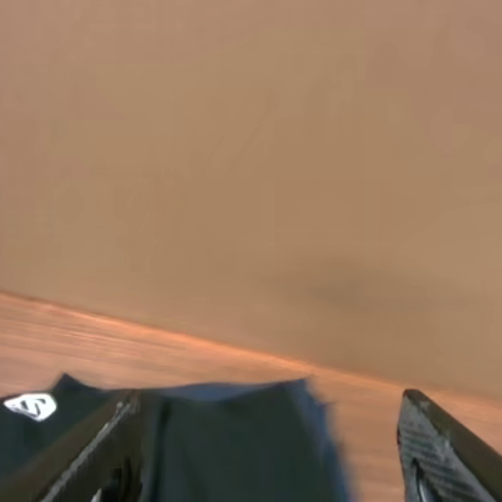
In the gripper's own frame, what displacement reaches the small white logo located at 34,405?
15.4cm left, 14.2cm down, 14.4cm forward

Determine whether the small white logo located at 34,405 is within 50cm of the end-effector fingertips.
yes

